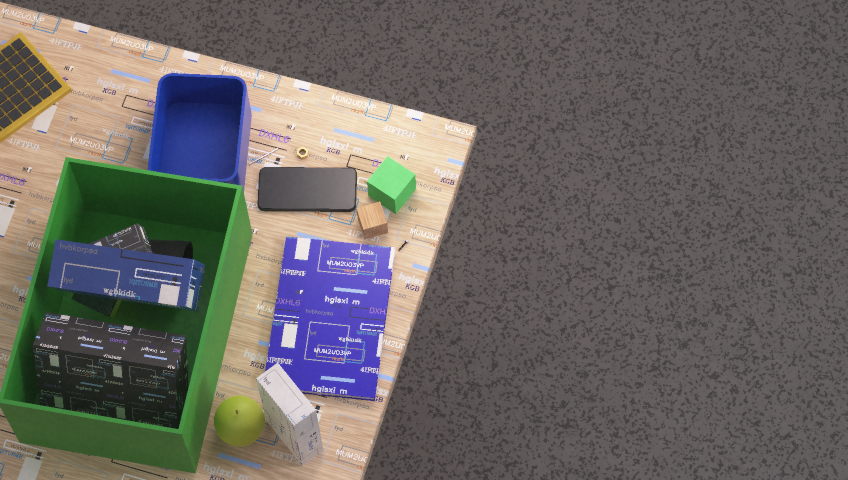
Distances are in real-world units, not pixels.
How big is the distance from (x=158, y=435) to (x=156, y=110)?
53.4cm

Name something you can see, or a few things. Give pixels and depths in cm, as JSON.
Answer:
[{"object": "box", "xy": [290, 414], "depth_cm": 315.7}]

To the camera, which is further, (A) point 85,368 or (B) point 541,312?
(B) point 541,312

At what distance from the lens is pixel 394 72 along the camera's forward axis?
14.036 feet

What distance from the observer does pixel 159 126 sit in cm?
347.0

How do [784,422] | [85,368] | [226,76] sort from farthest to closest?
[784,422]
[226,76]
[85,368]

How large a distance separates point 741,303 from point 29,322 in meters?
1.386

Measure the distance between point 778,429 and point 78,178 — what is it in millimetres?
1334

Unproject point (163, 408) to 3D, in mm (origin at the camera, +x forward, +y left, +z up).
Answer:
(3251, 366, -237)

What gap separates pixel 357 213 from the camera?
3440 mm

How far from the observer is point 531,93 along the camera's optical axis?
13.959 ft

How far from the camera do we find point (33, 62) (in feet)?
11.693

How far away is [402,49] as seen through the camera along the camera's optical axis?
429.7cm

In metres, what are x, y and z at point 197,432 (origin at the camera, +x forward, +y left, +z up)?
(3.268, 0.320, -0.272)

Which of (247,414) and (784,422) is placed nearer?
(247,414)

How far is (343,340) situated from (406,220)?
0.714 feet

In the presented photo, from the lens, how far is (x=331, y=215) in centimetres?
346.7

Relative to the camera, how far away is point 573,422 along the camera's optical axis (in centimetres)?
399.4
